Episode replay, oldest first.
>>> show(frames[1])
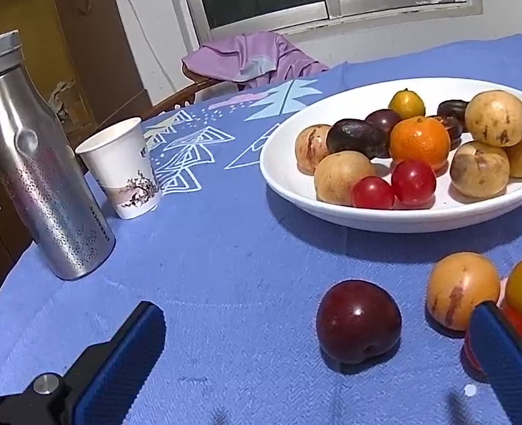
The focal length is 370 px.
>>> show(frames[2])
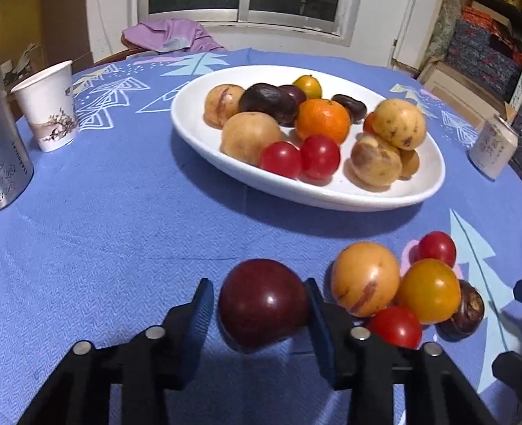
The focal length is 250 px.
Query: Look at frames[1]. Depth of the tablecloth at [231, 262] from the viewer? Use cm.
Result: About 26.6 centimetres
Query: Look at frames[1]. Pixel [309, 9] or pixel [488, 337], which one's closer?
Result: Pixel [488, 337]
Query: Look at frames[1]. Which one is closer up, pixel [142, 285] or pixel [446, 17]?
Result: Pixel [142, 285]
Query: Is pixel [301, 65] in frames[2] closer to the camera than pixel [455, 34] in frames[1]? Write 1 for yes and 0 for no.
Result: 1
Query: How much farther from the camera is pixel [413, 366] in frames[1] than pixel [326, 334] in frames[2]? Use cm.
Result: 7.9 centimetres
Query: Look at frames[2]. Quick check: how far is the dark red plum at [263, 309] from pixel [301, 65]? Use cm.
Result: About 45.9 centimetres
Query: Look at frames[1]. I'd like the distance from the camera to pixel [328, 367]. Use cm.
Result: About 17.6 centimetres
